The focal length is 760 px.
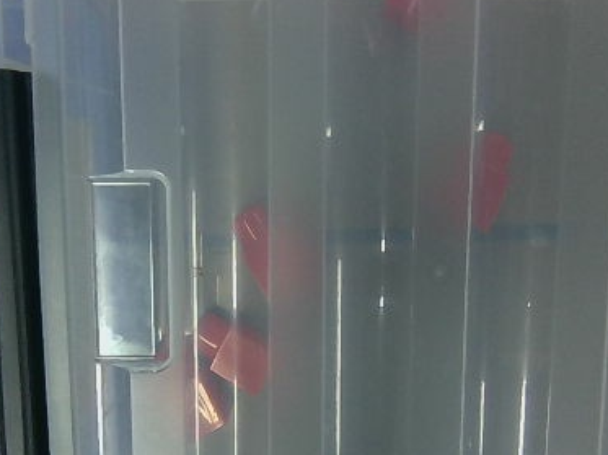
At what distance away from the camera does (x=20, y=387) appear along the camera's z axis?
303 millimetres

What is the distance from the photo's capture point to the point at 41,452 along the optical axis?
1.006 feet

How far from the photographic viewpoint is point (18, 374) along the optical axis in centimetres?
30.2

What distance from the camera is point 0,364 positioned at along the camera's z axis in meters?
0.302

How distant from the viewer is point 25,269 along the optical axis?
301 millimetres

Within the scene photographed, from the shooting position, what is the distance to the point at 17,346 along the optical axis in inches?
11.86
